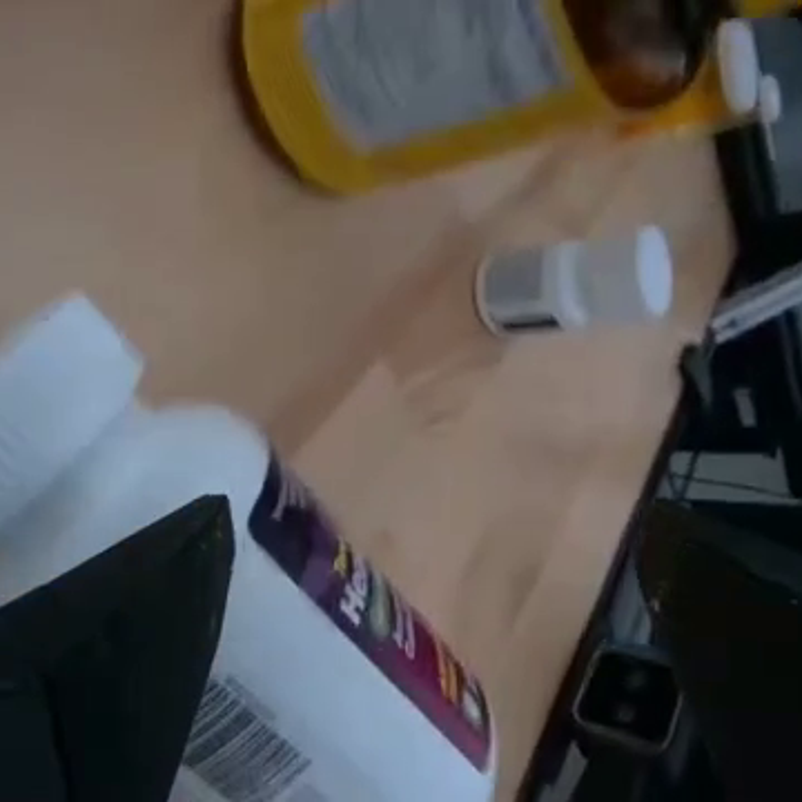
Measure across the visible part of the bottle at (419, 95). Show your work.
Real size ≈ 10.9 cm
Endpoints: (252, 95), (676, 95)
Size in the image = 676 - 252 = 424 px
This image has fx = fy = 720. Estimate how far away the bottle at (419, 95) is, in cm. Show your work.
Depth = focal length * real size / size in the image = 720 * 10.9 / 424 = 18.5 cm
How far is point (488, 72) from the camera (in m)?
0.16
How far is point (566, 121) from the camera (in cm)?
17.1
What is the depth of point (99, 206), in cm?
17.4
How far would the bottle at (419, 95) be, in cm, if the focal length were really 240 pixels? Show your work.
Depth = focal length * real size / size in the image = 240 * 10.9 / 424 = 6.2 cm
